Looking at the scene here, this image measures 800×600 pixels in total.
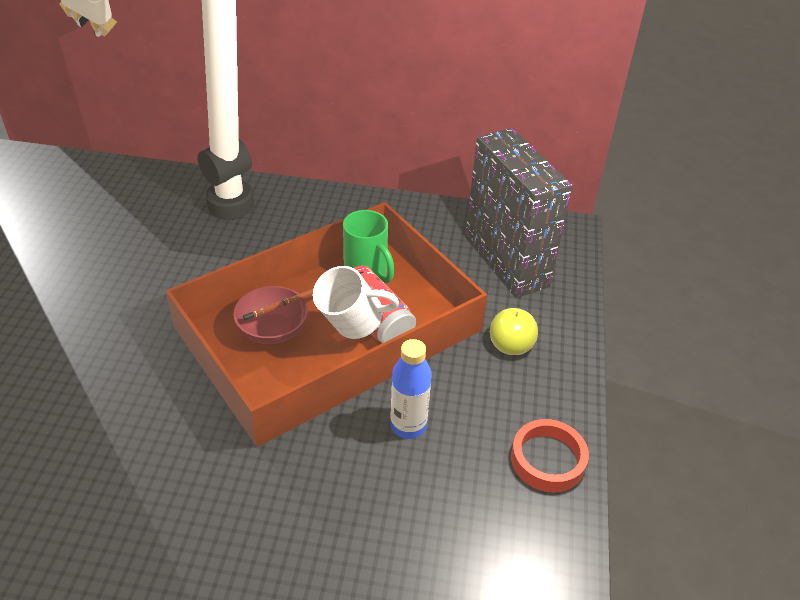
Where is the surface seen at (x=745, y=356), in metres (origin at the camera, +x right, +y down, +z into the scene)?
(0.880, 0.144, 2.037)

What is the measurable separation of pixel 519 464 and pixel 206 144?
1.02 metres

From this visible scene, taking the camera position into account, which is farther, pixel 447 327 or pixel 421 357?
pixel 447 327

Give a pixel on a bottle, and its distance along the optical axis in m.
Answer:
(410, 391), 0.991 m

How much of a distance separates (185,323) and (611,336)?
1281 mm

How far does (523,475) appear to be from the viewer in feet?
3.32

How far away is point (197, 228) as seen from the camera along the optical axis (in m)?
1.35

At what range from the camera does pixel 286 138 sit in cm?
163.9

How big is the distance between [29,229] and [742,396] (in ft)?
5.29

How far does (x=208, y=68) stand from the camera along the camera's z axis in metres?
1.18

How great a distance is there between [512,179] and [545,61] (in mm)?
382

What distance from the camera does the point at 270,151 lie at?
166.9 centimetres

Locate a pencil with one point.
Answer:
(277,305)

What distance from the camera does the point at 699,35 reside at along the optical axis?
3.32m

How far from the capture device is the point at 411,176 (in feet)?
5.42

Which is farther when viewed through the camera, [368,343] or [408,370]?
[368,343]

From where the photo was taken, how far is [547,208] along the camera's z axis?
1.15 meters

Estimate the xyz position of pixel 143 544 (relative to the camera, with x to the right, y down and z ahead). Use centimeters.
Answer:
(-30.1, 28.7, 94.0)

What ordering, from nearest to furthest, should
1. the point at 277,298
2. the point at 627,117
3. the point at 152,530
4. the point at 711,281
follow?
the point at 152,530
the point at 277,298
the point at 711,281
the point at 627,117
